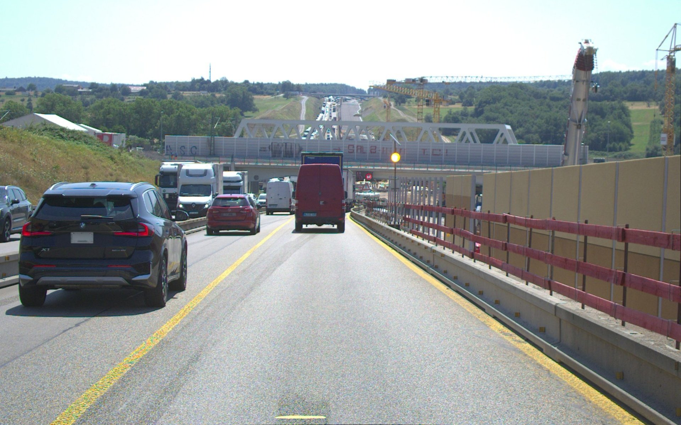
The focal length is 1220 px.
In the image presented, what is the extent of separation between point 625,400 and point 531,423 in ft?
3.41

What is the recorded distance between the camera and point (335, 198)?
46.1m

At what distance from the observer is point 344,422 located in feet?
26.2

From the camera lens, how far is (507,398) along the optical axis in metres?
9.02

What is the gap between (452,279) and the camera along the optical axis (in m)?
21.2

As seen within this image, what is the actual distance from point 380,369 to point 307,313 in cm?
490

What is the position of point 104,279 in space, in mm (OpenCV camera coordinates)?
(-2765, 841, 14362)

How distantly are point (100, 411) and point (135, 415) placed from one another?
11.5 inches

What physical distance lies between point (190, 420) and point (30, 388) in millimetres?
1783

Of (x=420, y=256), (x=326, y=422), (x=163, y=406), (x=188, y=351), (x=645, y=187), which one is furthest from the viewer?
(x=645, y=187)

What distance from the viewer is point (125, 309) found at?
50.9 ft

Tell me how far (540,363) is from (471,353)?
788mm

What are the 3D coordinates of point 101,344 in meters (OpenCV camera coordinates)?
(-2.32, 1.33, 11.92)

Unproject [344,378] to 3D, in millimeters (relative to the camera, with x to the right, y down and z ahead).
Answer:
(51, 1384, 9926)

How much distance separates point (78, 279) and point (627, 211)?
23.3 meters

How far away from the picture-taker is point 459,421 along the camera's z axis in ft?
26.9

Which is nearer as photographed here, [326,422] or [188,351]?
[326,422]

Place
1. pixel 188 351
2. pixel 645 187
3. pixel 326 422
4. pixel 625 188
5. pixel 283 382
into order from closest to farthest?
1. pixel 326 422
2. pixel 283 382
3. pixel 188 351
4. pixel 645 187
5. pixel 625 188

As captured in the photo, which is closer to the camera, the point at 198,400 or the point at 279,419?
the point at 279,419

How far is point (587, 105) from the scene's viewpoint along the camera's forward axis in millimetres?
67825

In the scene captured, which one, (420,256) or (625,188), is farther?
(625,188)

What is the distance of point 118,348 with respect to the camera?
11.7 metres

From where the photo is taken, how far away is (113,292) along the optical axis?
14.7 metres
